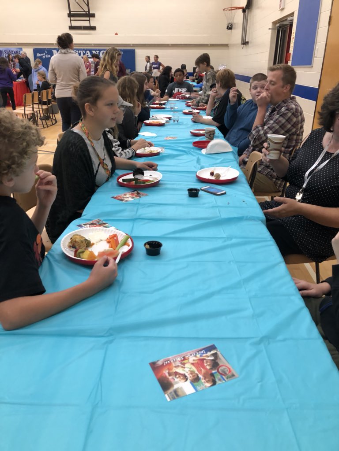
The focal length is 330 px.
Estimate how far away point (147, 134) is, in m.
3.45
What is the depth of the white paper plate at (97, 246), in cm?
131.1
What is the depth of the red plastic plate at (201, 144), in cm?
297.3
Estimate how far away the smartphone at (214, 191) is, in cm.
193.9
